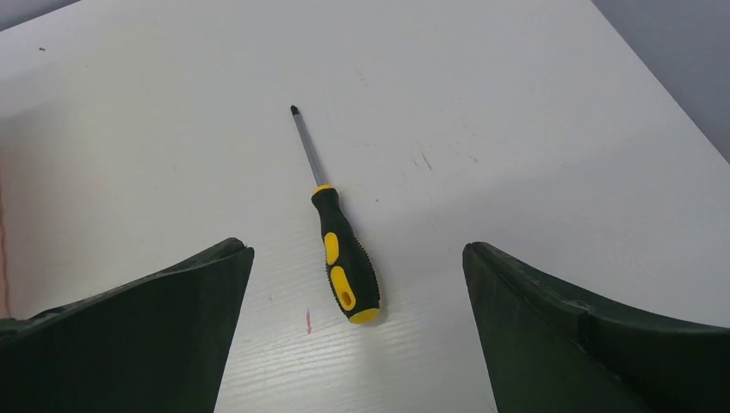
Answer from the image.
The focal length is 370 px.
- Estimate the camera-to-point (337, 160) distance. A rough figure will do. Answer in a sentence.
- The range from the camera to point (337, 160) is 290 millimeters.
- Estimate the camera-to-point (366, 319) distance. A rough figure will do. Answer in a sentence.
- The range from the camera to point (366, 319) is 222 millimeters.
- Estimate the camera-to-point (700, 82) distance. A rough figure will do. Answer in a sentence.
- The range from the camera to point (700, 82) is 292 millimeters.
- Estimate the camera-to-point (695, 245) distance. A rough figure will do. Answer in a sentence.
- The range from the camera to point (695, 245) is 222 millimeters.
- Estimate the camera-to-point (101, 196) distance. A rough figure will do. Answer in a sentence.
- The range from the camera to point (101, 196) is 327 millimeters.
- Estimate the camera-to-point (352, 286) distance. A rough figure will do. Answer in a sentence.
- The range from the camera to point (352, 286) is 221 millimeters.
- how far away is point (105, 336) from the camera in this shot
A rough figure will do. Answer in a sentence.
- In this image, the depth of point (105, 336) is roughly 66 millimeters.
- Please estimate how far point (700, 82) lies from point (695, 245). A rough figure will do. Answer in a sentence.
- Measured in 3D, the distance from point (700, 82) to point (695, 245) is 157 millimeters.
